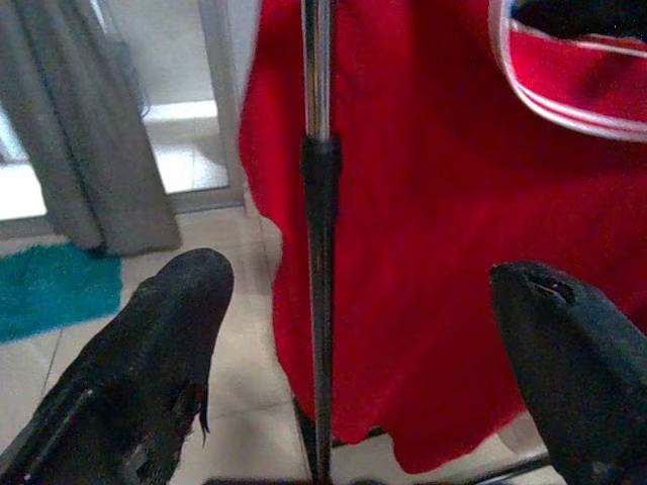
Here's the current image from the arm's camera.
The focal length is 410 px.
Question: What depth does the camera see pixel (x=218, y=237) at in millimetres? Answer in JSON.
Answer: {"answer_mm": 1229}

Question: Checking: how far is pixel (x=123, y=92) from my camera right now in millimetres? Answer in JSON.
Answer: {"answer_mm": 857}

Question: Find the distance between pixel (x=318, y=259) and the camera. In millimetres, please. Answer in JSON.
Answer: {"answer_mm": 346}

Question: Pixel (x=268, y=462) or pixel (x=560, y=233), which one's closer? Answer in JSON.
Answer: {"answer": "pixel (x=560, y=233)"}

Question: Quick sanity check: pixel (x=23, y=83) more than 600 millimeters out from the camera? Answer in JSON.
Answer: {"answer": true}

